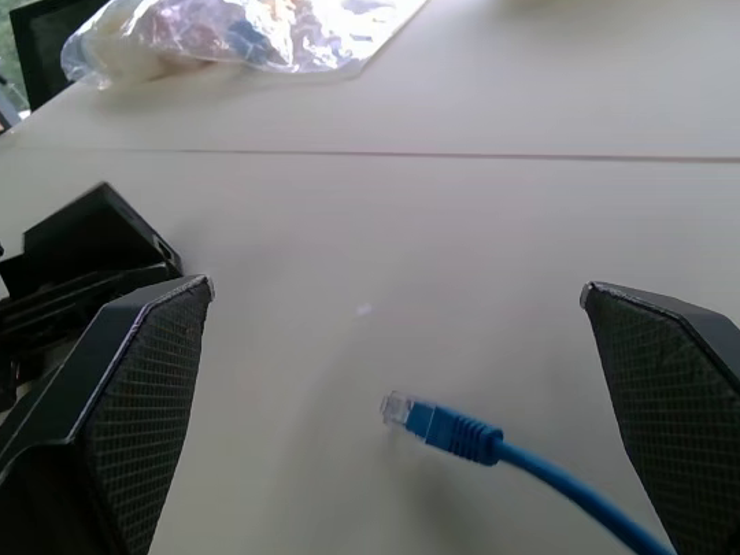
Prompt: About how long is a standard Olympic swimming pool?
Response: A standard Olympic swimming pool is 50 metres long.

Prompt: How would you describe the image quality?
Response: Soft, slightly blurry and a bit dim

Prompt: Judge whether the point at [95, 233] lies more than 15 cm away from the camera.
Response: yes

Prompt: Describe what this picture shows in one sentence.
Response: A blue network cable with a clear plug lies on a white table between two dark gripper fingers, with a black object on the left and a clear plastic bag in the background.

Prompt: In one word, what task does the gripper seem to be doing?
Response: Grasping

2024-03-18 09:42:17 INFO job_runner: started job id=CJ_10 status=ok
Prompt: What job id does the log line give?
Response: The job id is CJ_10.

